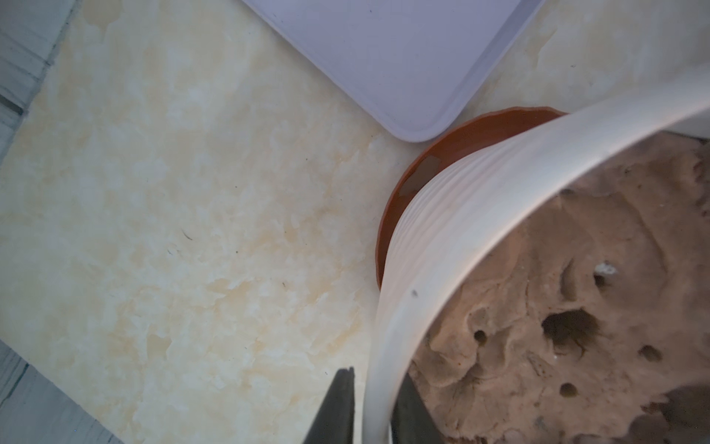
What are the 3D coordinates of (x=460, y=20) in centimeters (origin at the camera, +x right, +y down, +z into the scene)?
(7.3, -14.2, 18.0)

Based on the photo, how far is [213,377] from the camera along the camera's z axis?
276 millimetres

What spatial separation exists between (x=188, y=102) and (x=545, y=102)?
0.957ft

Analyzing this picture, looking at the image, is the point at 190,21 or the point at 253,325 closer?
the point at 190,21

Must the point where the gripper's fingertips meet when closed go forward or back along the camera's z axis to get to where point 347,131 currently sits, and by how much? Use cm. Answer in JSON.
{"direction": "forward", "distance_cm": 11.1}

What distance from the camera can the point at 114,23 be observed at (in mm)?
206

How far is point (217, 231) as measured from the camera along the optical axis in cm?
23.7

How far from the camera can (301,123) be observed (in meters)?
0.209

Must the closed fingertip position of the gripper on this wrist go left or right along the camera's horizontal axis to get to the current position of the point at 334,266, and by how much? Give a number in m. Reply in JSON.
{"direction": "left", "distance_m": 0.025}

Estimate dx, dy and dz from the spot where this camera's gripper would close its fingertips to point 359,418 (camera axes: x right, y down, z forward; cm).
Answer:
(0.0, 1.9, 0.2)

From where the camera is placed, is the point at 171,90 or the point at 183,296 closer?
the point at 171,90

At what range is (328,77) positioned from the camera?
0.198 m

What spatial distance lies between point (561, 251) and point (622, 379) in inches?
2.14

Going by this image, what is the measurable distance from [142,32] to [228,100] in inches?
3.38

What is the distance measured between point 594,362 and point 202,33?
31.5 cm

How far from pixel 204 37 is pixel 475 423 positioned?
0.303 m

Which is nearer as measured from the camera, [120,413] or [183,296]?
[183,296]

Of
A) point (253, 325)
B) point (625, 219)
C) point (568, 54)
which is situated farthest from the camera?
point (253, 325)

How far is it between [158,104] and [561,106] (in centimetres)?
33.3

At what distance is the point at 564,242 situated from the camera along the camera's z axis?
0.316 feet

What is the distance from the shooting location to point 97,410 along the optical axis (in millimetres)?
304

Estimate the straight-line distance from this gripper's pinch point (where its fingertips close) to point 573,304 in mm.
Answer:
86

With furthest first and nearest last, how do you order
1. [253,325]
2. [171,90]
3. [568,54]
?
1. [253,325]
2. [171,90]
3. [568,54]

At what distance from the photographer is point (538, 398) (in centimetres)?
10.7

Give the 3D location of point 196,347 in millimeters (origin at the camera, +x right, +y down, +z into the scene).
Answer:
(-178, 120, 269)

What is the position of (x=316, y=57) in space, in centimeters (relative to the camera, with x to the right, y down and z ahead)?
(-3.4, -12.6, 19.3)

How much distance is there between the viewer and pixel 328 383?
10.40 inches
